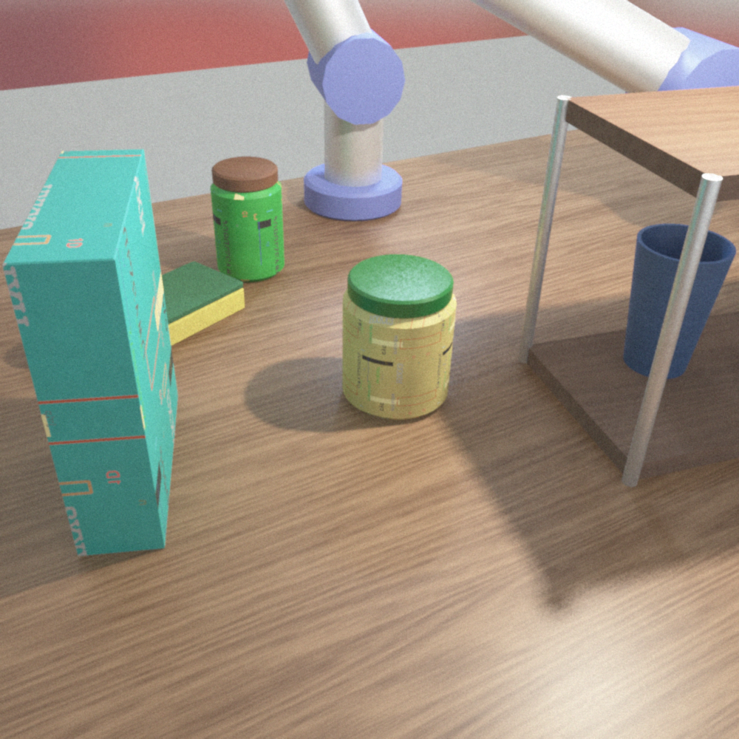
What's the distance from my viewpoint to pixel (154, 498)? Roughly is fine.
Answer:
Relative to the camera, pixel (154, 498) sits at a depth of 0.48m.
What's the distance from my viewpoint to pixel (314, 160)? Roughly is fine.
Answer:
Relative to the camera, pixel (314, 160) sits at a depth of 3.69m.
What's the distance from my viewpoint to the box at (100, 346)? Roughly is fine.
Answer:
Relative to the camera, the box at (100, 346) sits at a depth of 0.42m.
What's the distance from my viewpoint to the jar at (397, 335)? Roughly is fine.
Answer:
Relative to the camera, the jar at (397, 335) sits at a depth of 0.57m.
What's the distance from my viewpoint to the cup at (658, 290)? Roughly is fine.
Answer:
Relative to the camera, the cup at (658, 290) sits at a depth of 0.61m.
What's the distance from my viewpoint to pixel (716, 128)? Roughly is fine.
Answer:
Relative to the camera, pixel (716, 128) sits at a depth of 0.52m.
How far does pixel (152, 363) lie from the point of view of this shot? Roughly is fine.
Answer:
Along the camera's viewing axis, pixel (152, 363) is 0.51m out.
